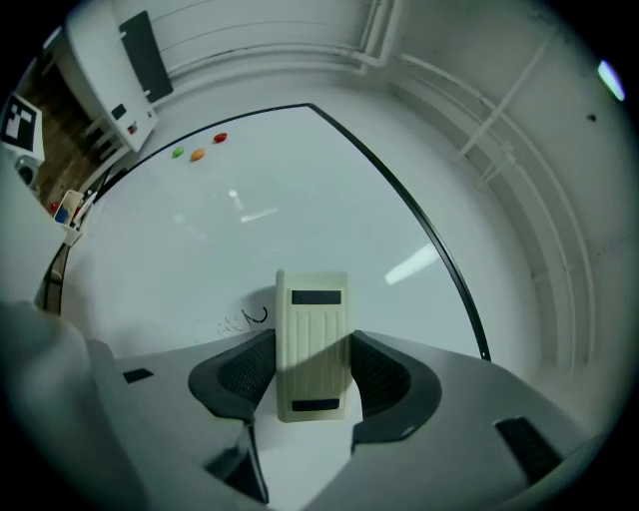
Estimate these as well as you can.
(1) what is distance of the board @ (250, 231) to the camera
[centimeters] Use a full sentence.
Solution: The distance from the camera to the board @ (250, 231) is 15.4 centimeters.
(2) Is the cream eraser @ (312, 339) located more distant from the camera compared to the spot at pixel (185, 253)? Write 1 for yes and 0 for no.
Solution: 0
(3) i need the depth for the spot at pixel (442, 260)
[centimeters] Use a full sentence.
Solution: Seen from the camera, the spot at pixel (442, 260) lies at a depth of 15.5 centimeters.
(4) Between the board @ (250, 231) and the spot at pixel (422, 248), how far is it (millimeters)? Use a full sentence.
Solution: The real-world distance between the spot at pixel (422, 248) and the board @ (250, 231) is approximately 201 millimeters.
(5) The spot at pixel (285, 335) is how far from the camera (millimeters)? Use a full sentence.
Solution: Looking through the camera, the spot at pixel (285, 335) is about 85 millimeters away.
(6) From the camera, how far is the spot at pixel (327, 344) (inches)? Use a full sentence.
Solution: The depth of the spot at pixel (327, 344) is 3.4 inches.
